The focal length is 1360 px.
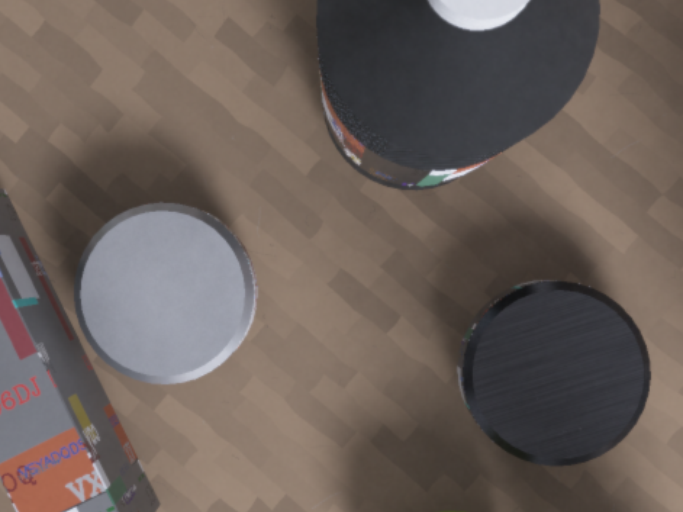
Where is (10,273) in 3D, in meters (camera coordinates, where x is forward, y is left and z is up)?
(0.588, 0.145, -0.008)

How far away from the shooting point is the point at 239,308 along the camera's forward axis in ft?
2.057

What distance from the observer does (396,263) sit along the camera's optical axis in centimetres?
66.2

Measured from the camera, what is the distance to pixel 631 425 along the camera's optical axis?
0.631m

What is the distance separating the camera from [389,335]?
663mm

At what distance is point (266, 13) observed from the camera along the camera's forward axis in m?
0.662

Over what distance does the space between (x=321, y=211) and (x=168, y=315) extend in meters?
0.093

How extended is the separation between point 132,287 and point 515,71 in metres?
0.281

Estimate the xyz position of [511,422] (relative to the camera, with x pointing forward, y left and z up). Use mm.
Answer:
(628, -77, -76)

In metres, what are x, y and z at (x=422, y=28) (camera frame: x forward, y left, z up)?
(0.381, -0.022, 0.063)

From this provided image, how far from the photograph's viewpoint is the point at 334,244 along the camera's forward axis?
66.2 cm

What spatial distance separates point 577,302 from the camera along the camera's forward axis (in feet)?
2.060

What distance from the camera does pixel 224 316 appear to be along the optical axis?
2.057 ft

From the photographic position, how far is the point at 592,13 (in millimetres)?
423
